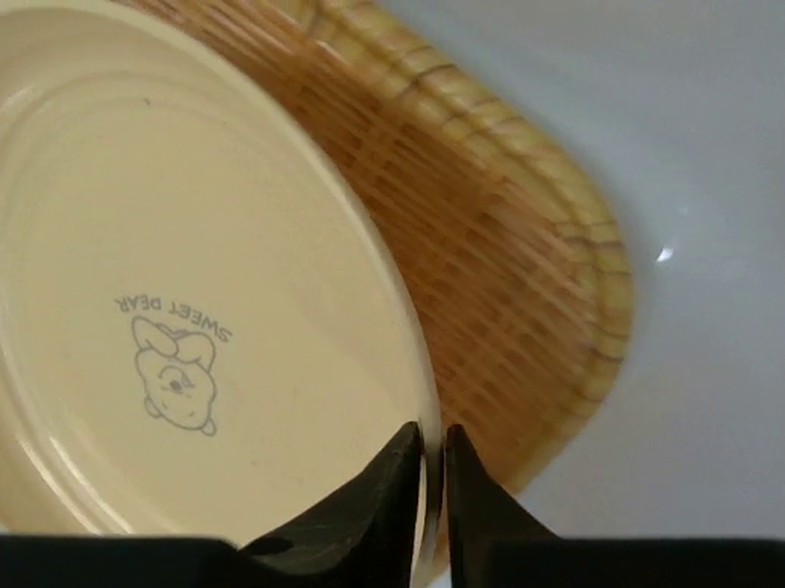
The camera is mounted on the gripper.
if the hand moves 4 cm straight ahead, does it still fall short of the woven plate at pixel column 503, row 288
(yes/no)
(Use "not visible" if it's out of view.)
Yes
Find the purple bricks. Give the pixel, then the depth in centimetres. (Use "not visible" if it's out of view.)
not visible
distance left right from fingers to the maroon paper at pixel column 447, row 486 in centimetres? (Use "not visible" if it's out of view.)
not visible
